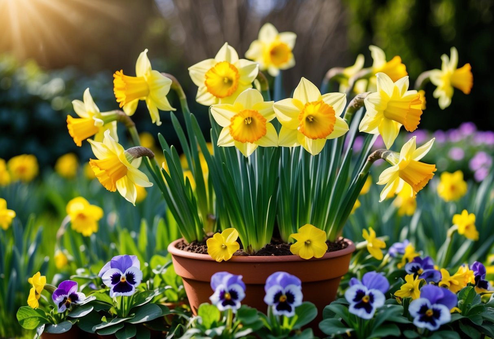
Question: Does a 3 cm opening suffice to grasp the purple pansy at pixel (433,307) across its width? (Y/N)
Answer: N.

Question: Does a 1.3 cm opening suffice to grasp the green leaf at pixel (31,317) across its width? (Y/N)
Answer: N.

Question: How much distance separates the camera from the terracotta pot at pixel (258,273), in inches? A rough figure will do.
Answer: About 37 in.

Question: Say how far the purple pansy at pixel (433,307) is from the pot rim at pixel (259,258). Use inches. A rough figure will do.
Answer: About 9 in.

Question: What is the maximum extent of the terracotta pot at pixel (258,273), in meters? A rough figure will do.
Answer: About 0.22 m.

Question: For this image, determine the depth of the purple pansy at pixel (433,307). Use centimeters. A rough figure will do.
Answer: About 86 cm.

